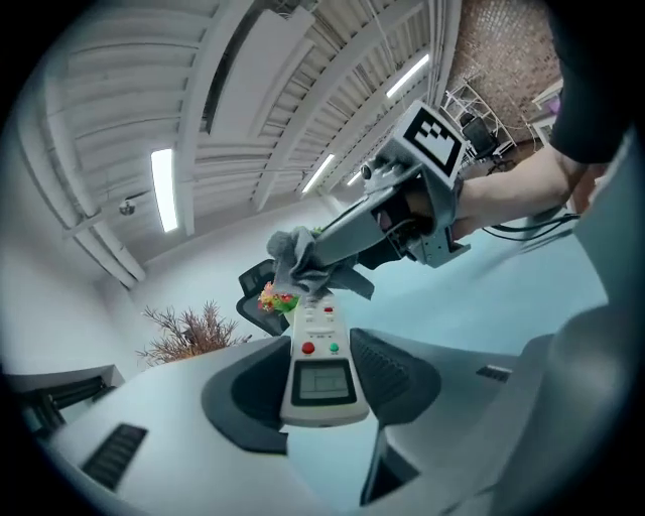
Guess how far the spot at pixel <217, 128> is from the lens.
~1.34 metres

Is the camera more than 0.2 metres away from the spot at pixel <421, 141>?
no

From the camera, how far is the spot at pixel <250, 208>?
~3.48 metres

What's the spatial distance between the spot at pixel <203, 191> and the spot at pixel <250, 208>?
~1.31 metres

